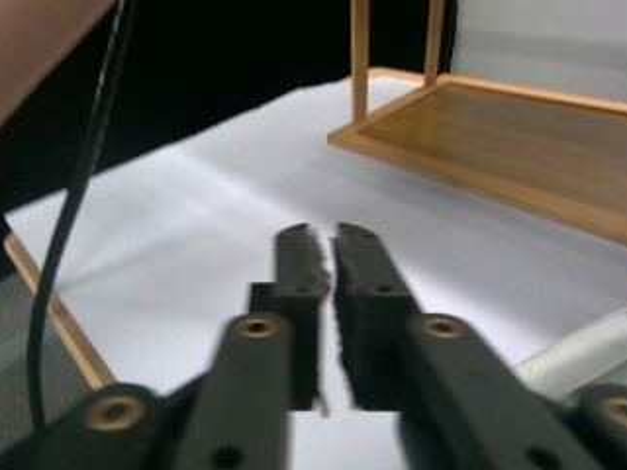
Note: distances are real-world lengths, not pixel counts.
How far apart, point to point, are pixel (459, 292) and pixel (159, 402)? 9.8 in
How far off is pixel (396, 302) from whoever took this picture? 3.2 in
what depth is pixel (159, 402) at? 2.3 in
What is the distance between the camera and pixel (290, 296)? 3.2 in
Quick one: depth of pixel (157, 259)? 13.0 in
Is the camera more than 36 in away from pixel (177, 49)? yes
